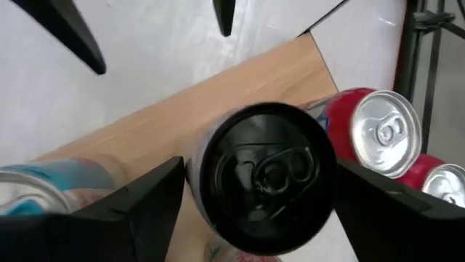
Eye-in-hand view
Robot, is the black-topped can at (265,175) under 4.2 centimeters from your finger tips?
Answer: Yes.
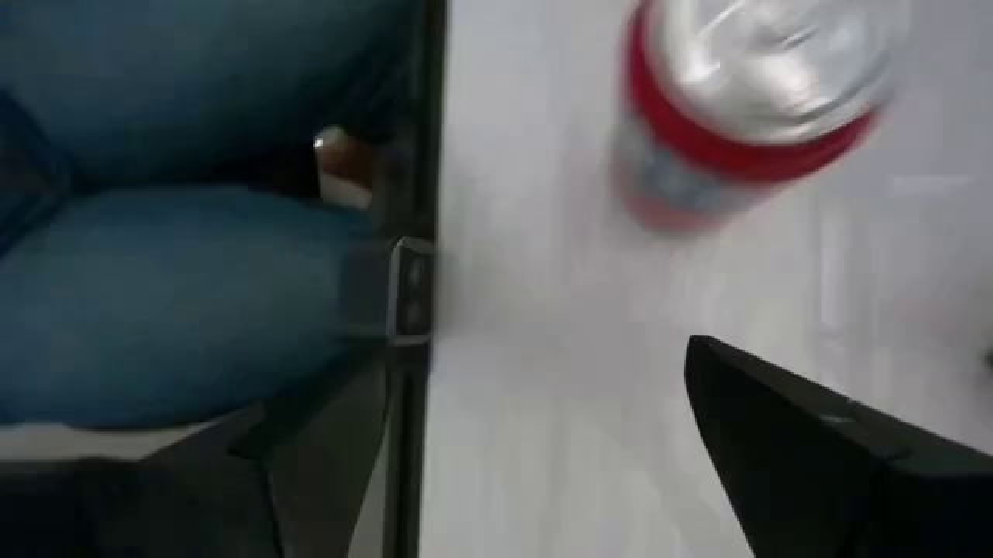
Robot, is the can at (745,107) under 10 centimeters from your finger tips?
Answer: Yes.
